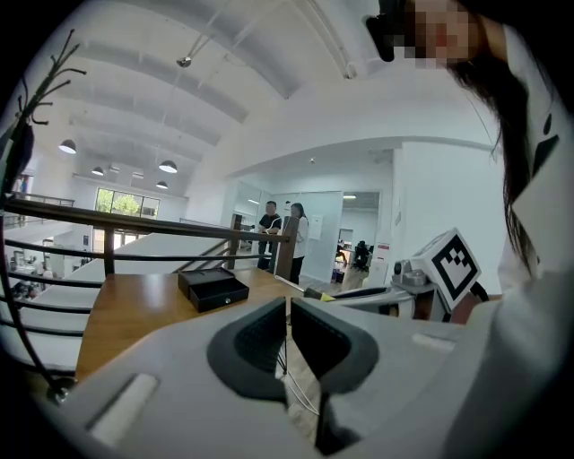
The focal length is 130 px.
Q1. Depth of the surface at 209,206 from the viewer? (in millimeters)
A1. The depth is 3510 mm.

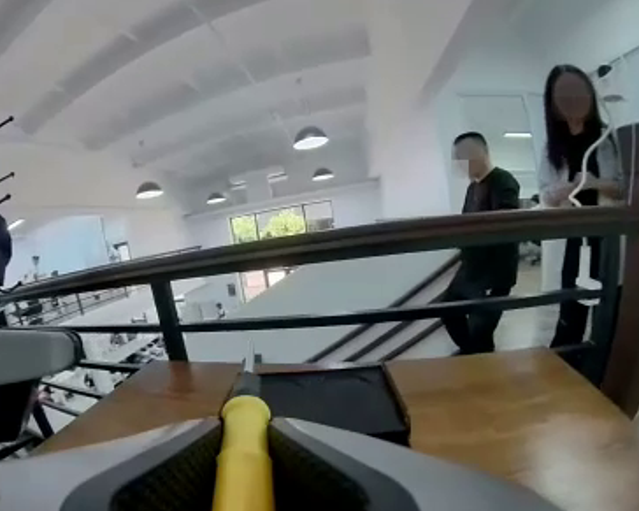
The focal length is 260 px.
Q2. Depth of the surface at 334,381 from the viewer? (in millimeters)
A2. The depth is 384 mm.

